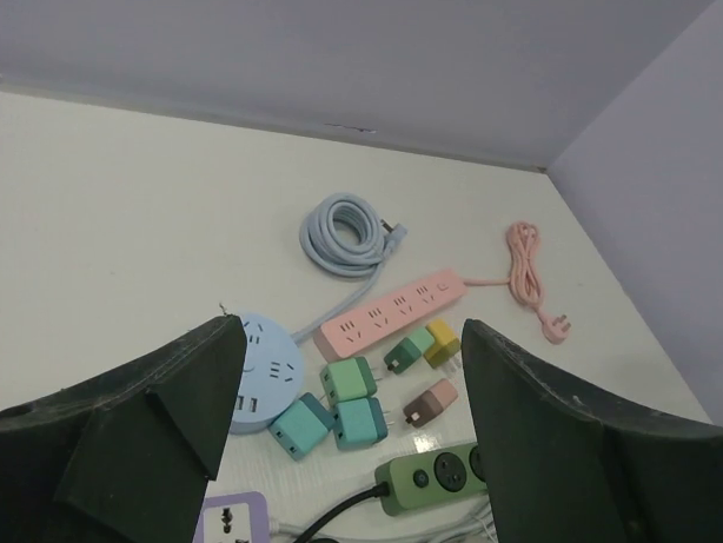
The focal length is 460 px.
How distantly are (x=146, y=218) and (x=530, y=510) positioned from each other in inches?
19.60

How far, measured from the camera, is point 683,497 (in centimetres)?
4.8

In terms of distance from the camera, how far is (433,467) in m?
0.438

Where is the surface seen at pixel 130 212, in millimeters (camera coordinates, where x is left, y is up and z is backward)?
(246, 63, -490)

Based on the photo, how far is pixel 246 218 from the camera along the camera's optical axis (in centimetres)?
55.5

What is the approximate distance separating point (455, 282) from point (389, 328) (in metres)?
0.140

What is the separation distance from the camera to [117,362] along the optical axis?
0.398m

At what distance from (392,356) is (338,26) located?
43.5cm

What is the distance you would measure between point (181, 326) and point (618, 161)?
0.856 meters

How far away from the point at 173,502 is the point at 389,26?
0.663 meters

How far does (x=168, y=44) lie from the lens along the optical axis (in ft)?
1.852

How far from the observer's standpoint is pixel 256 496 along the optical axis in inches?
14.00

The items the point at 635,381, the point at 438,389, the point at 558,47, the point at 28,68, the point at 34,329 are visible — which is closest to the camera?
the point at 34,329

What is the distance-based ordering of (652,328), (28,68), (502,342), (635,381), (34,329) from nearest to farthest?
(502,342)
(34,329)
(28,68)
(635,381)
(652,328)

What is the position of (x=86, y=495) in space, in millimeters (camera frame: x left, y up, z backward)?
(40, -33, -67)

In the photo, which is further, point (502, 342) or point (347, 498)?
point (347, 498)

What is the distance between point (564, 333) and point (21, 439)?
27.47 inches

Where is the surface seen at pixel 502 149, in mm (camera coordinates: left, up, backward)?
(-288, 250, -938)

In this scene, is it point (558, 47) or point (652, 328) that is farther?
point (652, 328)

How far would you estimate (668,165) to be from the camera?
0.813 m

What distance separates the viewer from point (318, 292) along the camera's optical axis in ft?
1.760

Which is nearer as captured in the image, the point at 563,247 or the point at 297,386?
the point at 297,386

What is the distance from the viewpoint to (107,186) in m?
0.496
